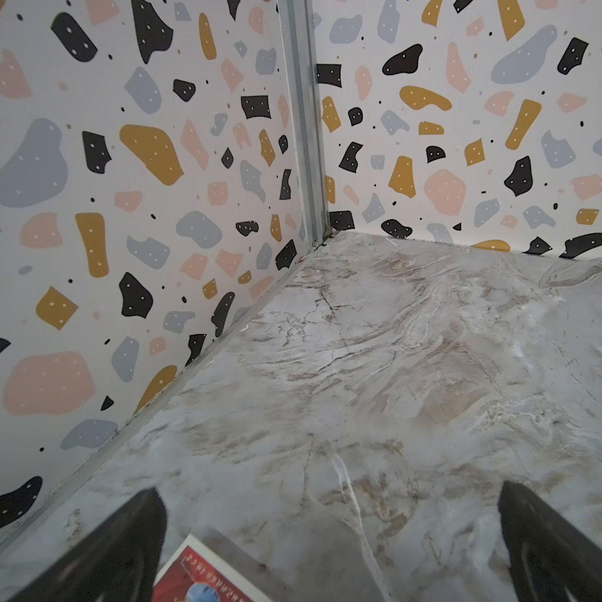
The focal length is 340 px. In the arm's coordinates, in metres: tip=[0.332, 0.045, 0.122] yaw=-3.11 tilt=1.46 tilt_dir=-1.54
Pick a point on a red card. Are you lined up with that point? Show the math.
Red card: pixel (202, 578)
Spot straight below the gripper: below the image
Error right in the image ≈ -0.069 m
Error up in the image ≈ 0.025 m
Image right, in the arm's axes = (cos(yaw), sin(yaw)) = (cos(-3.11), sin(-3.11)) = (-1.000, -0.032)
Image up, in the arm's axes = (-sin(yaw), cos(yaw)) = (0.032, -1.000)
Move = error right · image right + error up · image up = -0.069 · (-1.000, -0.032) + 0.025 · (0.032, -1.000) = (0.070, -0.023) m
New position = tip + move = (0.332, 0.045) + (0.070, -0.023) = (0.402, 0.022) m
Distance to move = √(0.070² + (-0.023)²) = 0.074 m
Lined up (within 0.02 m)? 0.074 ≥ 0.02, so no
